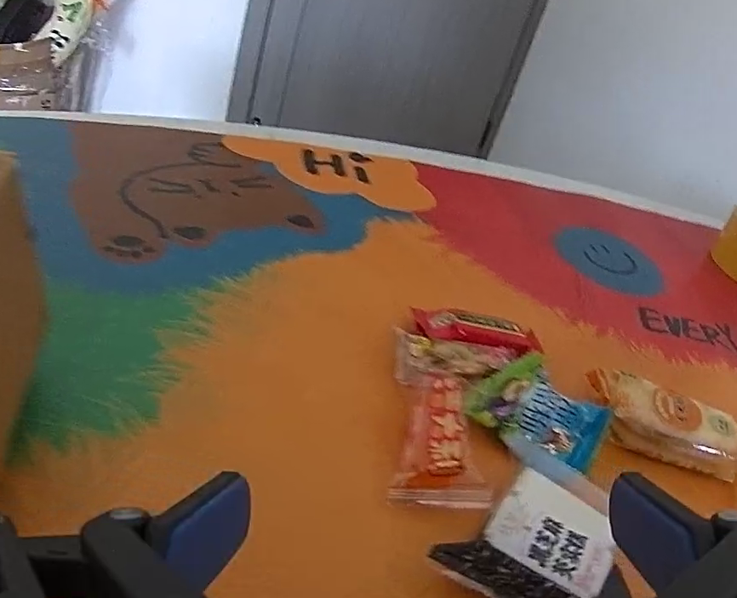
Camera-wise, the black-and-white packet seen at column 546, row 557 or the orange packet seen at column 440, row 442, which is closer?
The black-and-white packet
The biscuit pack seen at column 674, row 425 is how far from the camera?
Around 281 mm
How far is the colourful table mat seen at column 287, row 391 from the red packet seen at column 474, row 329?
Around 99 mm
